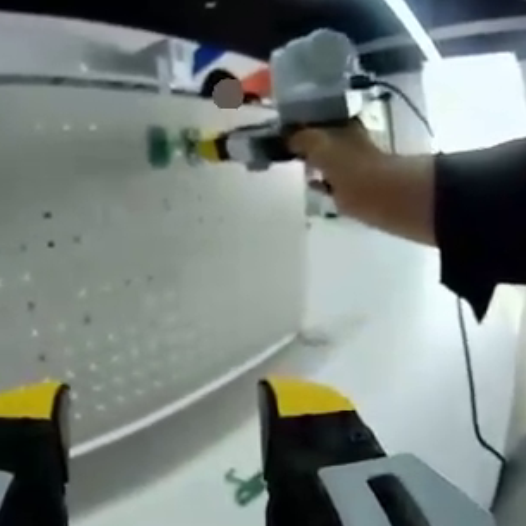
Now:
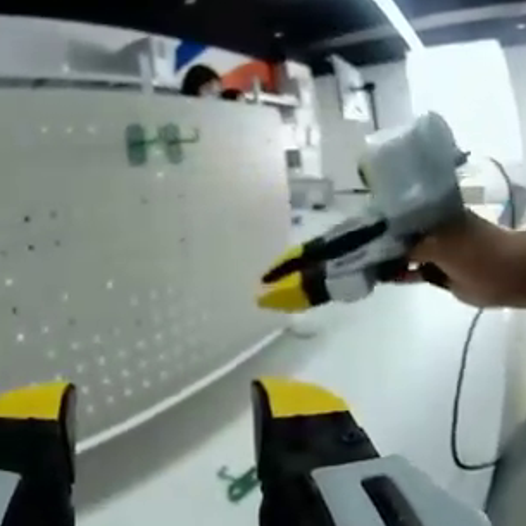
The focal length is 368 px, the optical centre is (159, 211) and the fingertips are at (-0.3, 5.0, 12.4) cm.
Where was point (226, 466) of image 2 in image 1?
[234, 469]
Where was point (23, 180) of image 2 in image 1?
[41, 177]
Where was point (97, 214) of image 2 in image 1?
[116, 213]
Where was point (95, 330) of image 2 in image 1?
[110, 328]
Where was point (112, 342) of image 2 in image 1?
[126, 341]
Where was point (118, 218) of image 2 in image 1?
[136, 218]
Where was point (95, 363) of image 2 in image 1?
[108, 361]
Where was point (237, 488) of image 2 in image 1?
[244, 492]
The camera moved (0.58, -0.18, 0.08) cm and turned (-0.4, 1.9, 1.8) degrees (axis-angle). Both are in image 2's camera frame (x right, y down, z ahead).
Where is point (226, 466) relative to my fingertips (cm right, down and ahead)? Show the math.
Match in image 1: (234, 469)
Lens distortion: too large to triangulate
Estimated depth ≈ 28.7 cm
Right of the camera ≈ 6.5 cm
Down from the camera ≈ 24.5 cm
From the fingertips = (right, down, depth) - fingertips = (6.5, 24.5, 28.7) - (-0.3, 5.0, 12.4) = (6.8, 19.5, 16.3) cm
Between the fingers? no
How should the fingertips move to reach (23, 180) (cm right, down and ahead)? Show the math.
Match in image 1: (41, 177)
Lens distortion: small
With the camera's turn undone = (41, 177) rotated by (0.4, -1.9, -1.8) degrees = (26, 178)
Disparity in x = 26 - 23 = 3 px, too small to triangulate
Estimated depth ≈ 30.2 cm
Right of the camera ≈ -11.8 cm
Down from the camera ≈ -2.7 cm
From the fingertips = (right, down, depth) - fingertips = (-11.8, -2.7, 30.2) - (-0.3, 5.0, 12.4) = (-11.5, -7.7, 17.8) cm
Between the fingers? no
